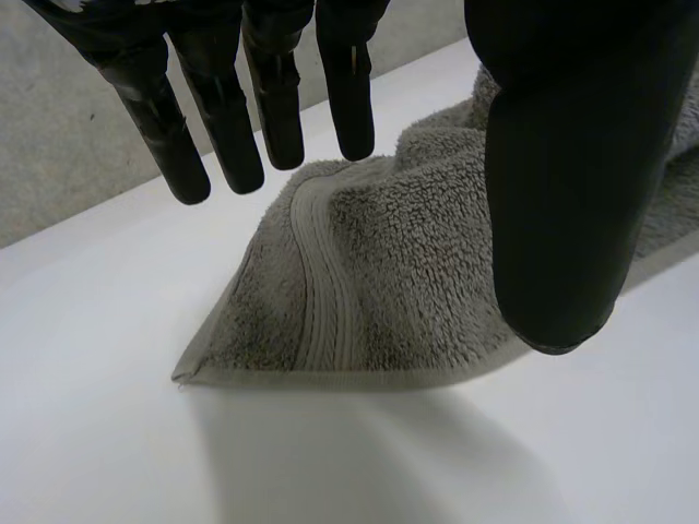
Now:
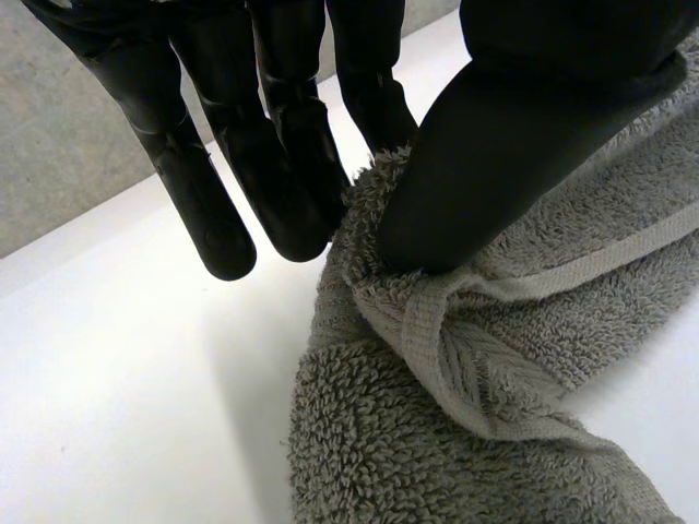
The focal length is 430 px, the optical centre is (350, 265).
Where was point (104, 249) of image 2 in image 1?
[52, 272]
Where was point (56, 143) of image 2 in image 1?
[14, 158]
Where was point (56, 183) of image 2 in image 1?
[11, 200]
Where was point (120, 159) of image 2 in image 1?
[83, 179]
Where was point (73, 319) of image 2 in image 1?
[4, 347]
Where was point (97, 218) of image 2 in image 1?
[51, 238]
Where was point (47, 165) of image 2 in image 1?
[2, 180]
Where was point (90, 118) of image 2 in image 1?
[53, 135]
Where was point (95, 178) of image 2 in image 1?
[54, 196]
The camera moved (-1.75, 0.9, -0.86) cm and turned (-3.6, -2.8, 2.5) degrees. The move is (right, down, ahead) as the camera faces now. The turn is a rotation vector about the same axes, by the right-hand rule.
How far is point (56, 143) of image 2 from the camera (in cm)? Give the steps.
In image 1: (14, 158)
Lens distortion: small
Corrected for the turn = (14, 158) rotated by (3.6, 2.8, -2.5) degrees = (37, 147)
Shift in x = 37 − 56 = -19 px
Pixels from centre = 37 − 350 = -313 px
Depth = (focal length × move right − pixels from centre × move ahead) / shift = (430 × (-1.75) − (-313) × (-0.86)) / (-19) = (-752.5 − 269.18) / (-19) = -1021.68 / (-19) = 53.8 cm
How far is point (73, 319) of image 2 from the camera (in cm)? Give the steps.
In image 1: (4, 347)
Lens distortion: small
Corrected for the turn = (4, 347) rotated by (3.6, 2.8, -2.5) degrees = (44, 331)
Shift in x = 44 − 73 = -29 px
Pixels from centre = 44 − 350 = -306 px
Depth = (focal length × move right − pixels from centre × move ahead) / shift = (430 × (-1.75) − (-306) × (-0.86)) / (-29) = (-752.5 − 263.16) / (-29) = -1015.66 / (-29) = 35.0 cm
